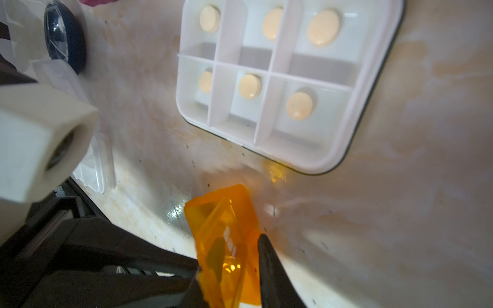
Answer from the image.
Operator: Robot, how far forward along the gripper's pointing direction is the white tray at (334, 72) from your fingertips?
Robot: 0.016 metres
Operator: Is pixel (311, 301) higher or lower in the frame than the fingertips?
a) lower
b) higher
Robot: a
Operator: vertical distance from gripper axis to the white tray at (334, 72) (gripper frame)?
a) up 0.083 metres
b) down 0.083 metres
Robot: a
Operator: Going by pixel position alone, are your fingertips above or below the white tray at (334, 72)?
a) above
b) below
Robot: b
